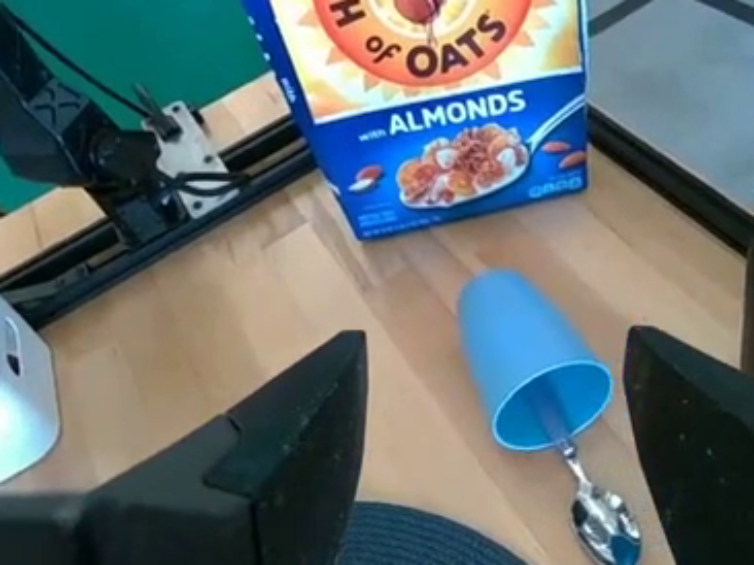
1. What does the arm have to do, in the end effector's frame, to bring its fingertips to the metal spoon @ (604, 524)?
Right by 9.0cm, down by 22.0cm, forward by 20.3cm
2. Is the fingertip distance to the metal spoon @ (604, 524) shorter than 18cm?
No
